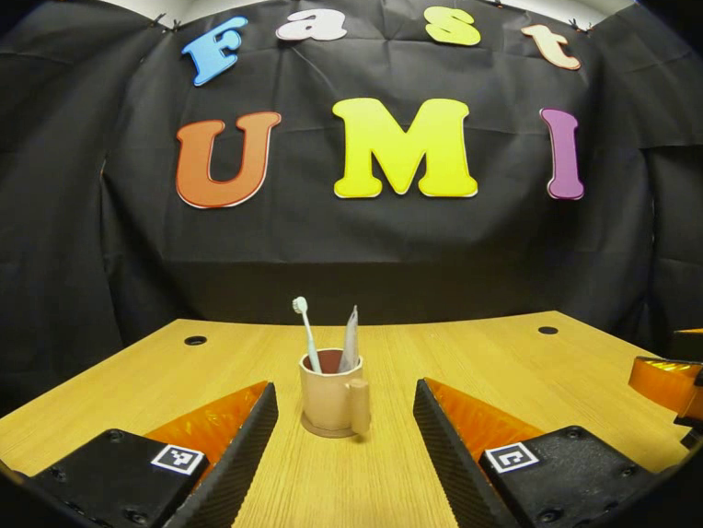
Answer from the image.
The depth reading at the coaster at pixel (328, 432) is 30.2 centimetres.
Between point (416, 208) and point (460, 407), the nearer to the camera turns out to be point (460, 407).
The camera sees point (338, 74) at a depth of 63.1 centimetres.
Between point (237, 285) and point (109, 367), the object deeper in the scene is point (237, 285).
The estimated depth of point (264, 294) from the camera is 68.5 centimetres.
